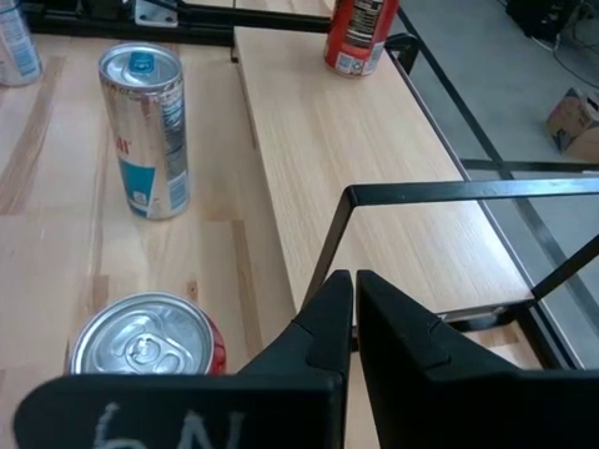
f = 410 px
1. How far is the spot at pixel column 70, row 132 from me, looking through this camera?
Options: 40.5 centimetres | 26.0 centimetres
40.5 centimetres
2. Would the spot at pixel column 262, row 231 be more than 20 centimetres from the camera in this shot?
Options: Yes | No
Yes
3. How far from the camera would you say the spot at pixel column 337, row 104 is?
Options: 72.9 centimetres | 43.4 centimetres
43.4 centimetres
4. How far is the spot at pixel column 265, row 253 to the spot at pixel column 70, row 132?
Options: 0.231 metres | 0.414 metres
0.231 metres
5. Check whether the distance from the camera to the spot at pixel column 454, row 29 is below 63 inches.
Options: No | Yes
No
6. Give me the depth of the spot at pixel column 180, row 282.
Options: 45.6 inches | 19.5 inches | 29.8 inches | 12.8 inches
12.8 inches
